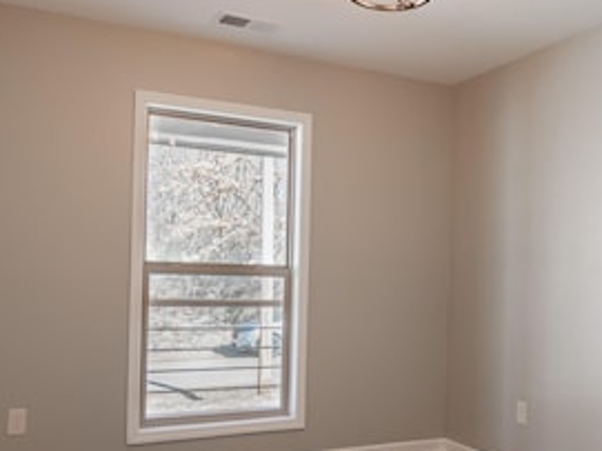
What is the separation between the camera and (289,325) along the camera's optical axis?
435 cm

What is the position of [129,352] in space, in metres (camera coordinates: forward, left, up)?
(3.88, 0.96, -0.73)

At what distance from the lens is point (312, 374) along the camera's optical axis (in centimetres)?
430

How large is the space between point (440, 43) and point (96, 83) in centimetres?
198

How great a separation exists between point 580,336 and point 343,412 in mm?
1616

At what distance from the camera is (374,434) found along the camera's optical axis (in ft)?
14.6

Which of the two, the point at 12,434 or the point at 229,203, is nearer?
the point at 12,434

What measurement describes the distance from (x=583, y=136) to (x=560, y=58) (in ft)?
1.69

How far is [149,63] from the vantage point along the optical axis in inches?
158

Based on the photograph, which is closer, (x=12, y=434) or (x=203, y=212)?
(x=12, y=434)

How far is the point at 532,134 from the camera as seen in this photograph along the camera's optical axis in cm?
406

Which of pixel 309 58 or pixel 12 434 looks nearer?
pixel 12 434

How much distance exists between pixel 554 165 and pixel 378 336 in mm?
1600

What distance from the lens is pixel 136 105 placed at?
3977mm

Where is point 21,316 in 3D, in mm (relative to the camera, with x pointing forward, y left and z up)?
(3667, 1464, -493)

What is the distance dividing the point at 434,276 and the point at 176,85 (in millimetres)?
2133

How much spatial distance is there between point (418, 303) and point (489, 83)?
5.12 feet

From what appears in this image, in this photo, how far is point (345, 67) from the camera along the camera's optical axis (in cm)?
454

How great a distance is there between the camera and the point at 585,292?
3.56 meters

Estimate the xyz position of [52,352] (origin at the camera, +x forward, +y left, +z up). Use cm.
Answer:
(371, 133, -69)

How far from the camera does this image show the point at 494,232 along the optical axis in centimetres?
433
